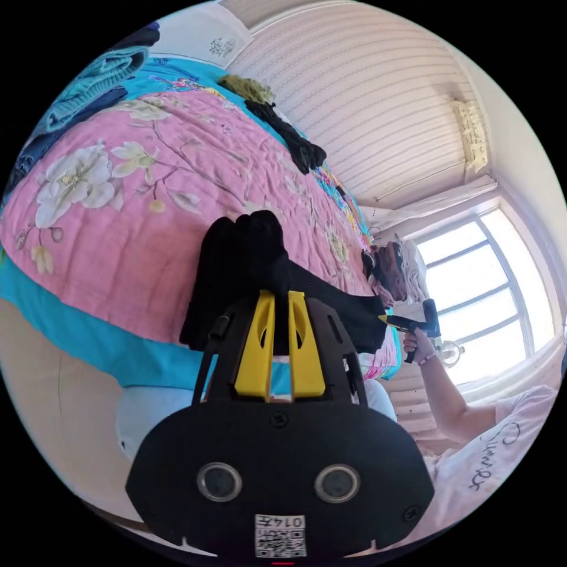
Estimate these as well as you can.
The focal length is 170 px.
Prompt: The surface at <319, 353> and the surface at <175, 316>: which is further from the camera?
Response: the surface at <175, 316>

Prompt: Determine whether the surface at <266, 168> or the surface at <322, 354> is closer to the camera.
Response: the surface at <322, 354>

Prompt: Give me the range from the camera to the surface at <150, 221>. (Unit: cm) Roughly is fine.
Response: ~14 cm

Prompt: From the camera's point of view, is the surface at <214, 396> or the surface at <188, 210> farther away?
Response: the surface at <188, 210>

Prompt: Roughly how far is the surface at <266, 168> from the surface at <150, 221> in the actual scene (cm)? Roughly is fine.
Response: ~35 cm

